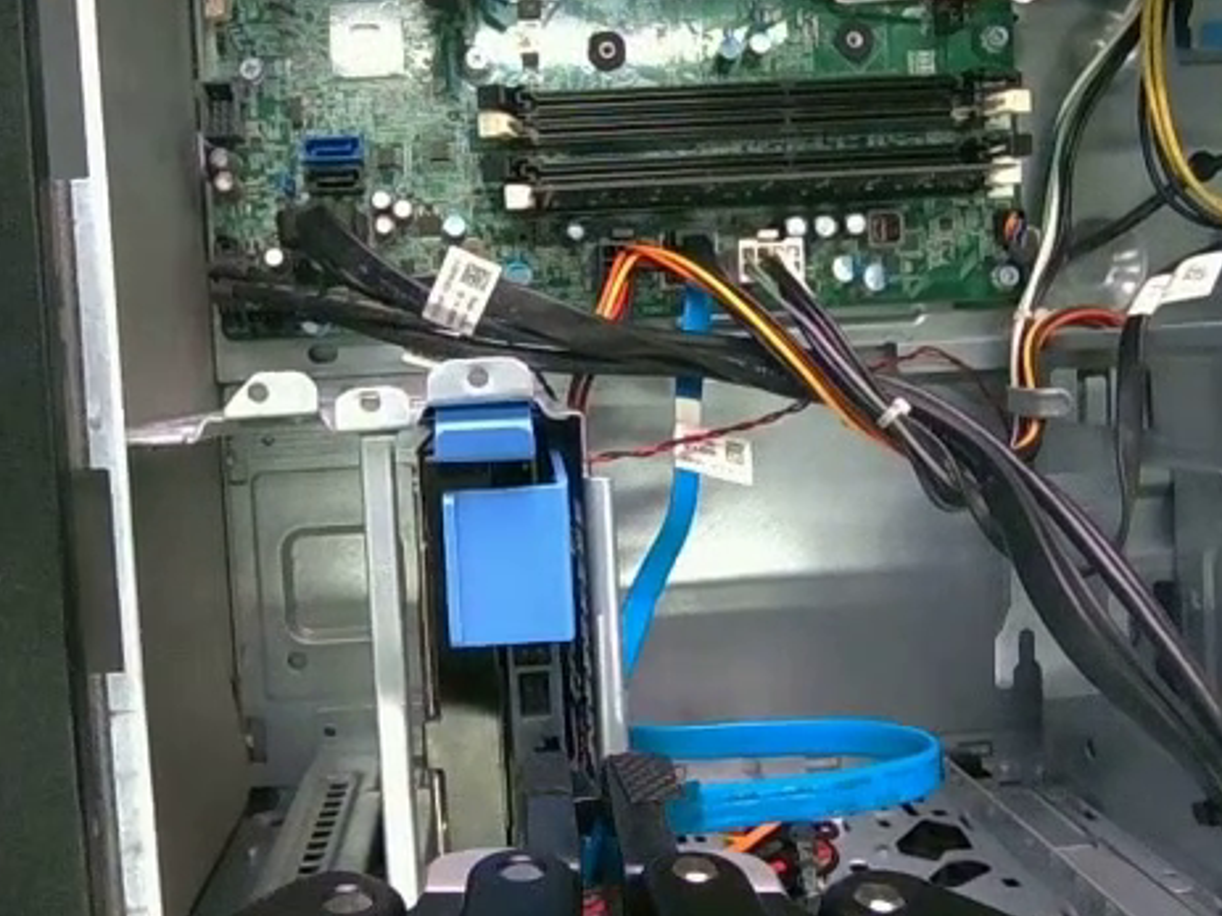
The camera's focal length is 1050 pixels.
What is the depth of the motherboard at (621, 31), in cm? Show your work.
True size ≈ 24.4 cm
Edges: (199, 31), (1012, 31)
Apparent size = 1012 - 199 = 813 px
Depth = focal length * true size / apparent size = 1050 * 24.4 / 813 = 31.5 cm
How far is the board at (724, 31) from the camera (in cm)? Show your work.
True size ≈ 24.4 cm
Edges: (199, 31), (1012, 31)
Apparent size = 1012 - 199 = 813 px
Depth = focal length * true size / apparent size = 1050 * 24.4 / 813 = 31.5 cm
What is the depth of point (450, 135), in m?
0.311
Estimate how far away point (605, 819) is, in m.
0.145
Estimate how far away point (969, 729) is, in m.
0.340
